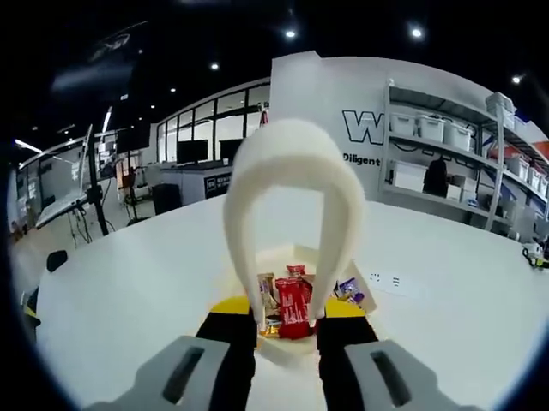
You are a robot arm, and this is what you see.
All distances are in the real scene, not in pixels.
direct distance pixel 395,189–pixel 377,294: 1.65 meters
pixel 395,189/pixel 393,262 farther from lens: pixel 395,189
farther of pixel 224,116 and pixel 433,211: pixel 224,116
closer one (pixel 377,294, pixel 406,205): pixel 377,294
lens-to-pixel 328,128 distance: 2.14 meters
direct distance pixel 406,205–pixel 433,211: 0.40 meters
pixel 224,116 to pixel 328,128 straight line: 2.54 meters
